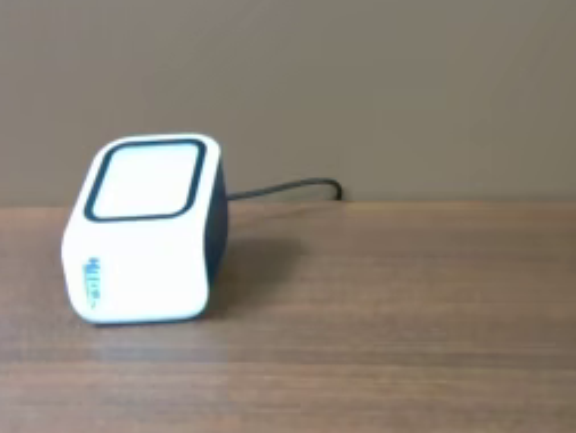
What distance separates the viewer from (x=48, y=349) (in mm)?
493

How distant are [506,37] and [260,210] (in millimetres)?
249

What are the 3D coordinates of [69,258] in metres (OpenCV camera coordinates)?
(-0.131, 0.026, 0.494)

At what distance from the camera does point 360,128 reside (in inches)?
24.24

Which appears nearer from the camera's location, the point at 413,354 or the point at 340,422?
the point at 340,422

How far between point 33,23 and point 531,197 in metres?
0.429

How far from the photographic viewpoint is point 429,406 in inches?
15.12

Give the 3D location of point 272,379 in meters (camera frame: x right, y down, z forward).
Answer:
(-0.007, 0.092, 0.428)

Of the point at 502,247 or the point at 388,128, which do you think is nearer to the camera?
the point at 502,247

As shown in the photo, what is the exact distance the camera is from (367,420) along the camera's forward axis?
383mm

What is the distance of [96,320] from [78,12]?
0.860ft

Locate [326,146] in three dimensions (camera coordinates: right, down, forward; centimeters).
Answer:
(3.5, -5.8, 63.1)

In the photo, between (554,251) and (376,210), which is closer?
(554,251)

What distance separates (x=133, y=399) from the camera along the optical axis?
0.431 metres

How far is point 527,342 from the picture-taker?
42.0 centimetres

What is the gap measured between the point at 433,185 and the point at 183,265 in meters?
0.241

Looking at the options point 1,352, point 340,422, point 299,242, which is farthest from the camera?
point 299,242

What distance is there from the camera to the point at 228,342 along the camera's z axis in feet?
1.541

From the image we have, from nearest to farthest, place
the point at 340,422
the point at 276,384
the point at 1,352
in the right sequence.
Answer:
the point at 340,422 → the point at 276,384 → the point at 1,352

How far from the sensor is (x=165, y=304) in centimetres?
49.4

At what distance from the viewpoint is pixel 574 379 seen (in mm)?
383

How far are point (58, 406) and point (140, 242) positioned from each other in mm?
106

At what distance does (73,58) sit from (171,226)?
0.232 m
